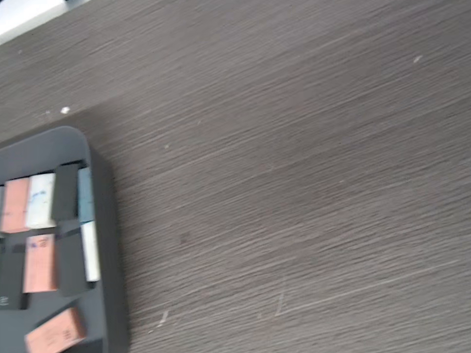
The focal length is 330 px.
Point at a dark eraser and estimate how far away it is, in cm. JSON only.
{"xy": [67, 172], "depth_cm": 28.8}
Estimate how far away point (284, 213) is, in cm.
25.1
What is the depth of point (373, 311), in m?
0.222
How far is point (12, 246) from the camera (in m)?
0.296
